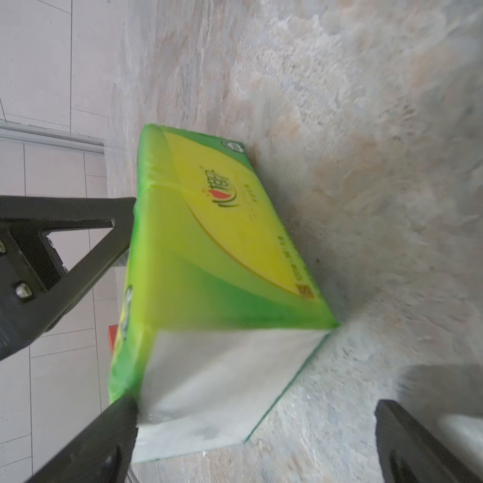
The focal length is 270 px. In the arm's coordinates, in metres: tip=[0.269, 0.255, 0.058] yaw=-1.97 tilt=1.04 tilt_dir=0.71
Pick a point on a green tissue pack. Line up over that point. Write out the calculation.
Green tissue pack: at (222, 234)
Going straight down, the gripper lands at: (342, 373)
Offset right in the picture: about -0.020 m
Offset up in the picture: about 0.057 m
Picture right, in the arm's axes = (cos(yaw), sin(yaw)) = (cos(-1.97), sin(-1.97)) = (-0.389, -0.921)
Picture up, in the arm's axes = (-sin(yaw), cos(yaw)) = (0.921, -0.389)
Move = offset right * picture right + offset up * picture up = -0.020 * (-0.389, -0.921) + 0.057 * (0.921, -0.389) = (0.060, -0.004) m
Target = tip + move = (0.269, 0.255) + (0.060, -0.004) = (0.329, 0.251) m
Distance to move = sqrt(0.060^2 + (-0.004)^2) = 0.060 m
Lined up before the move (within 0.02 m)? 0.060 >= 0.02, so no
